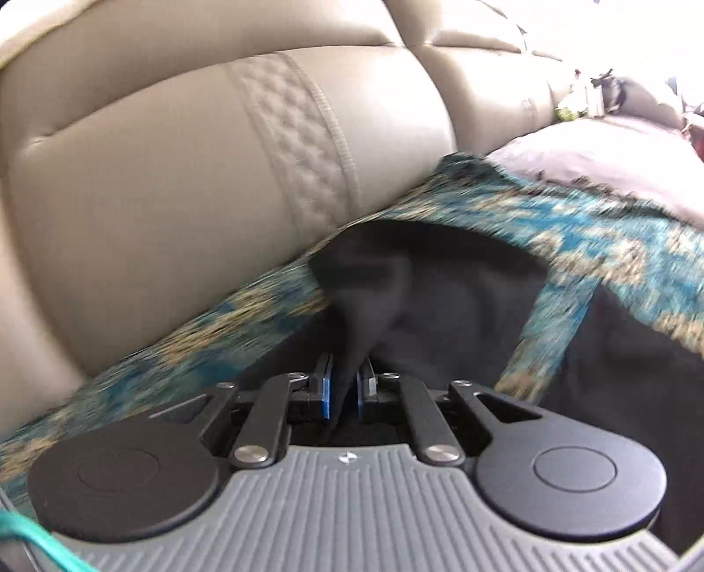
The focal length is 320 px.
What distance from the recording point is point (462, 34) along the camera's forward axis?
53.1 centimetres

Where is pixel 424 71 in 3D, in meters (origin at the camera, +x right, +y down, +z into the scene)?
(0.129, -0.351, 0.458)

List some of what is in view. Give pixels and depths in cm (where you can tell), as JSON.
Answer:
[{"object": "mauve cushion", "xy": [594, 149], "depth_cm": 47.2}, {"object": "black pants", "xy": [440, 298]}, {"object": "quilted strip", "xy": [298, 145], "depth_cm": 33.1}]

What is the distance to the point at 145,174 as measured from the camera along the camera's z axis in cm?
25.8

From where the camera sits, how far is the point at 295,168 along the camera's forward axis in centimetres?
33.1

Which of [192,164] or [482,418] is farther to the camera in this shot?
[192,164]

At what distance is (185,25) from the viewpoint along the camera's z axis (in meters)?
0.26

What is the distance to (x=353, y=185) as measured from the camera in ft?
1.22

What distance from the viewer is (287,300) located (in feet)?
0.82

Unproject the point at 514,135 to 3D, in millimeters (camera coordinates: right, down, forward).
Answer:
(375, -332, 619)

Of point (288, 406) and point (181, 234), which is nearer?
point (288, 406)

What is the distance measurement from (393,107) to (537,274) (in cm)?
31.5

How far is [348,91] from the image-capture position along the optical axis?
36.3 centimetres

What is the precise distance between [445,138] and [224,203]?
1.158 ft

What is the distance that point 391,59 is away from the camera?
417 millimetres

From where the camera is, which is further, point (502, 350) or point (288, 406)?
point (502, 350)

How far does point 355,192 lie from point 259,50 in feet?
0.72

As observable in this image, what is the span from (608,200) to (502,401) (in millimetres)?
383
